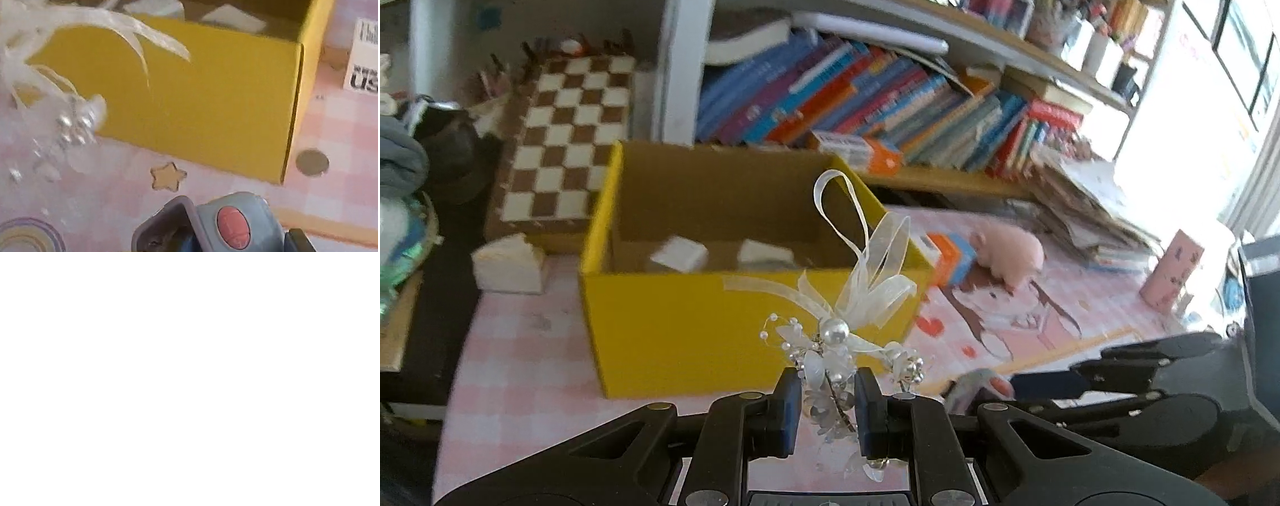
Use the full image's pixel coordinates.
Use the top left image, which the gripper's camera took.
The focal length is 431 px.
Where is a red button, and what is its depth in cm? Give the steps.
Location: (234, 243)
Edges: (224, 207), (242, 249)
Apparent span = √((242 − 224)² + (249 − 207)²) = 46 px
Actual span ≈ 1.6 cm
Depth = focal length × actual span ÷ apparent span = 431 × 1.6 ÷ 46 = 15.0 cm
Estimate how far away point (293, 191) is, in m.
0.301
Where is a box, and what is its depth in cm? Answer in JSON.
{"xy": [229, 104], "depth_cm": 26.0}
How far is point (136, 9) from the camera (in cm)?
40.5
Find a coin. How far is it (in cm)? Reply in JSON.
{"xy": [312, 163], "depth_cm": 31.9}
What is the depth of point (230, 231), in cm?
14.4
